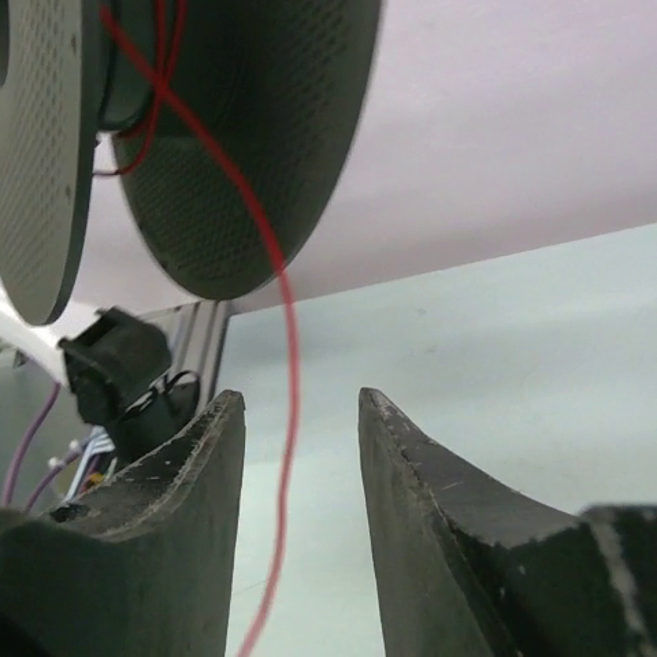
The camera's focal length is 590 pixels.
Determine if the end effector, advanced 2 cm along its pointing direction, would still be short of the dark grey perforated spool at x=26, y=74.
yep
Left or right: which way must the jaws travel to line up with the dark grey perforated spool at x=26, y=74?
left
